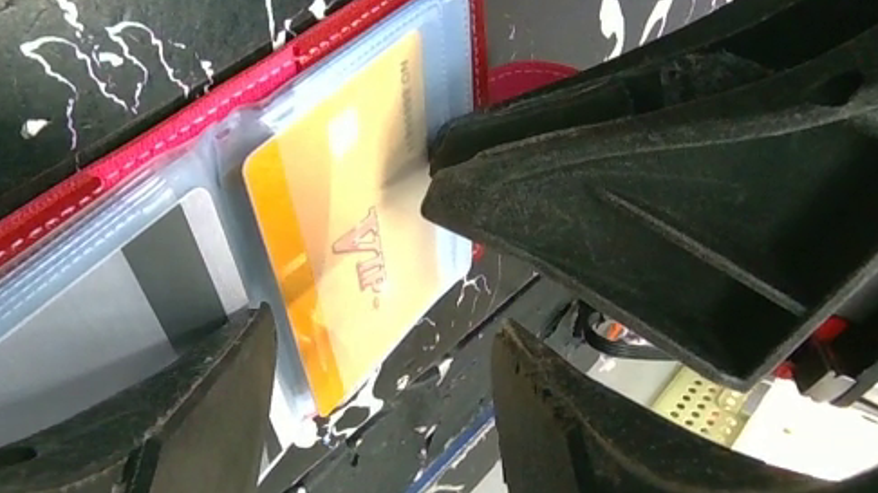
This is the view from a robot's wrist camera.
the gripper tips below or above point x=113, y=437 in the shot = Above.
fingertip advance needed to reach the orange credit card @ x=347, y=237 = 2 cm.
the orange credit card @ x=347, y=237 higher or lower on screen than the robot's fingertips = Higher.
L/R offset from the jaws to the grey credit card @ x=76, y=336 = 5 cm to the left.
